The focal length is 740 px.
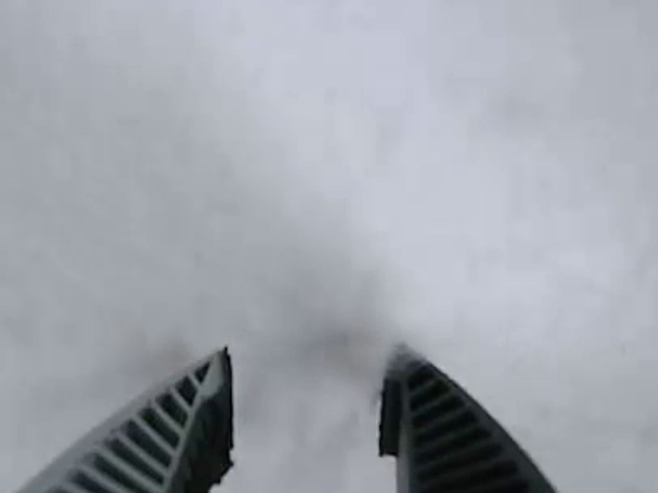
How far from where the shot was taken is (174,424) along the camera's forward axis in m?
0.09

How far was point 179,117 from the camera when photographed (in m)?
0.10

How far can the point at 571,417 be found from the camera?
0.12 metres

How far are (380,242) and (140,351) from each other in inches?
1.55

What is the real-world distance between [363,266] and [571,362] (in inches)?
1.38

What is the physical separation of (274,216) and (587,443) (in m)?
0.06

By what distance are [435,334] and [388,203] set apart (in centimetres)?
2.2

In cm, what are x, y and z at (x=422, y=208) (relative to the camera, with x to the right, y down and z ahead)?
(1.3, -0.6, 10.9)

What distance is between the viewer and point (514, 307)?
11.4 cm

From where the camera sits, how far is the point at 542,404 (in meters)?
0.12

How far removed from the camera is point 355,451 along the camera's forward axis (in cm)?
11.7

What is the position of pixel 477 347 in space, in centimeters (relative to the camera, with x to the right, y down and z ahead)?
(2.2, 1.5, 11.4)

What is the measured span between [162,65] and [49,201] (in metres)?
0.03

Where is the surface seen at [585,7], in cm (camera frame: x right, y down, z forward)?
(3.5, -3.3, 10.4)

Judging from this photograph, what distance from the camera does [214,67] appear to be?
10.1cm

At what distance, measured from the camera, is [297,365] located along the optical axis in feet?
0.37

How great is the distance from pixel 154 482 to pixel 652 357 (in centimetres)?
7.7

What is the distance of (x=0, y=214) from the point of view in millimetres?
102
